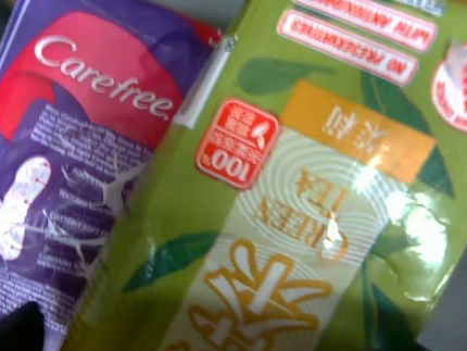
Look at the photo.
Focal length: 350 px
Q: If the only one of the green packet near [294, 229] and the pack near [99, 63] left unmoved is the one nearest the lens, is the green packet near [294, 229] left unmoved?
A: yes
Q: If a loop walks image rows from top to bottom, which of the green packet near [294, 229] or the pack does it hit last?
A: the green packet
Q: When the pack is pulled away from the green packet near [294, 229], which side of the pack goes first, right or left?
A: left
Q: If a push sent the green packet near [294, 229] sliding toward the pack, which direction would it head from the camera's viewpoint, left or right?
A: left
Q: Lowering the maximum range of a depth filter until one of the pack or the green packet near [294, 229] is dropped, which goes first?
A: the pack
